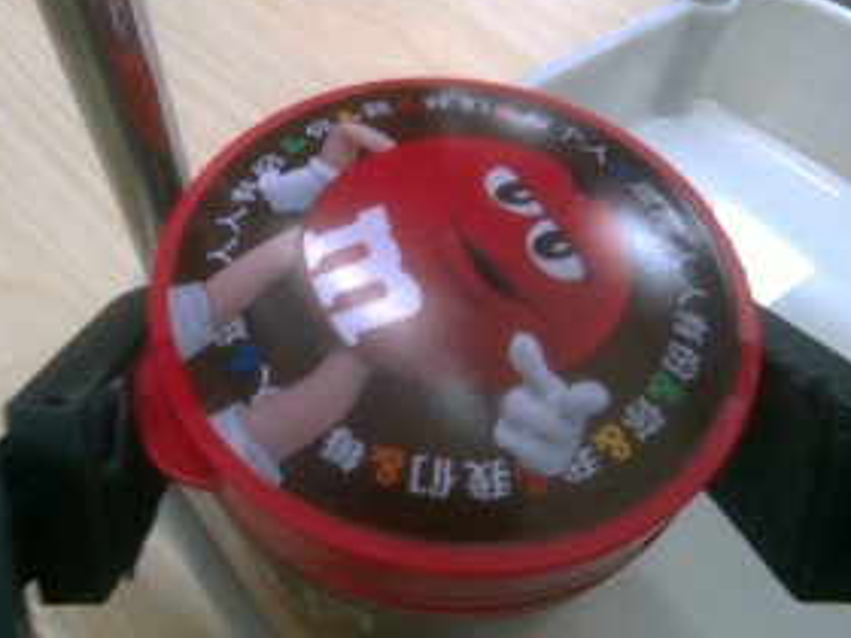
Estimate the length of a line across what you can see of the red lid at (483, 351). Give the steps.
Actual size ≈ 6.5 cm
Edge pixels: (153, 298), (750, 395)
Size in the image = √((750 − 153)² + (395 − 298)²) = 605 px
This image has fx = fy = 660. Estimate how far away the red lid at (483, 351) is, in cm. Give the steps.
Depth = focal length × actual size ÷ size in the image = 660 × 6.5 ÷ 605 = 7.1 cm
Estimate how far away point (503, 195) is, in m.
0.08
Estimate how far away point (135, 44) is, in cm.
7.9
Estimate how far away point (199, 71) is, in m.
0.28
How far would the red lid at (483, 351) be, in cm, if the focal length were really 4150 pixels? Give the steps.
Depth = focal length × actual size ÷ size in the image = 4150 × 6.5 ÷ 605 = 44.6 cm
